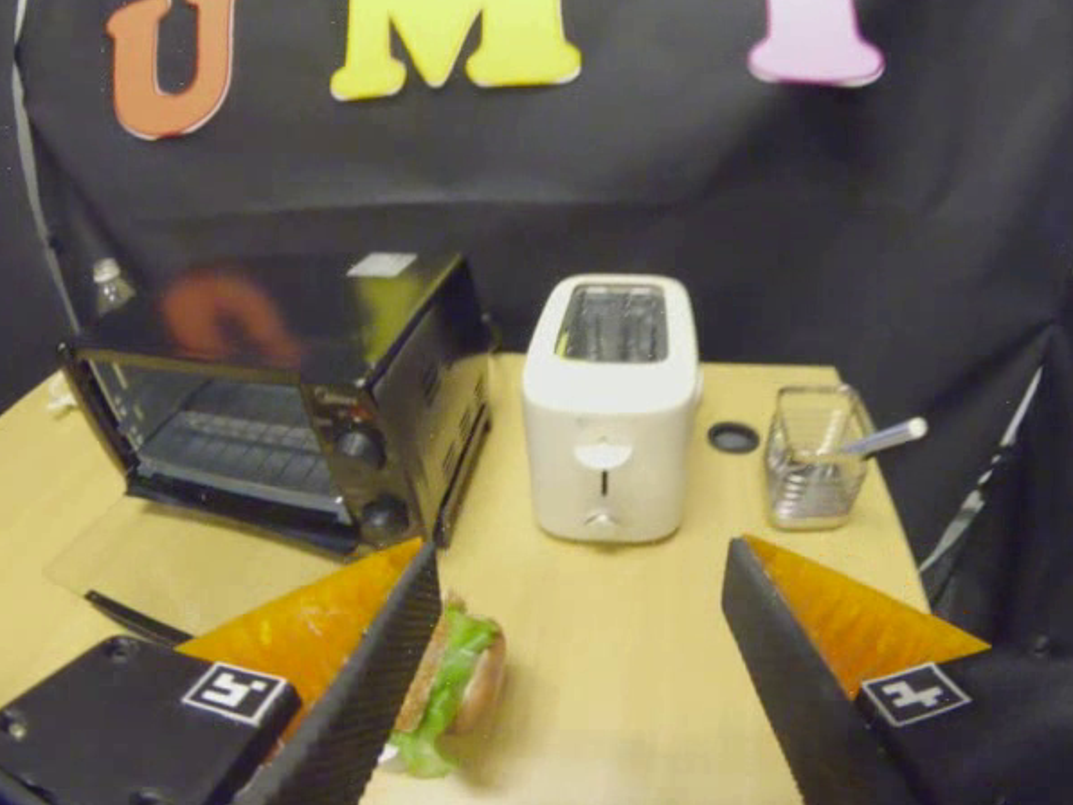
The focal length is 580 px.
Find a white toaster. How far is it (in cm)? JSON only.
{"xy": [611, 402], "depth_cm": 37.8}
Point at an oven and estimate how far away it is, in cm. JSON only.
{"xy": [290, 384], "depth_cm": 33.5}
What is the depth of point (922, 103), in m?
0.599
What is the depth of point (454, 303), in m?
0.485
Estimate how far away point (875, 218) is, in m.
0.678
